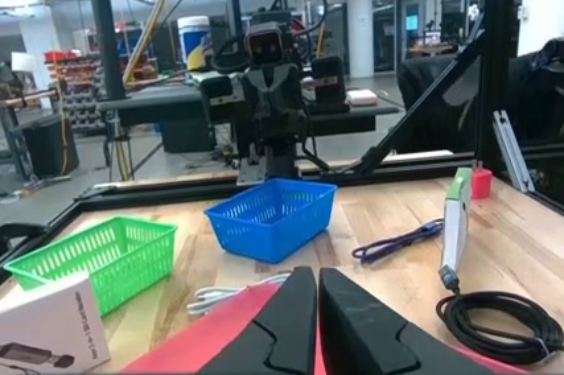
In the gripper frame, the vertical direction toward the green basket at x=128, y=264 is down.
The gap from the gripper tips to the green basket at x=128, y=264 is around 0.396 metres.
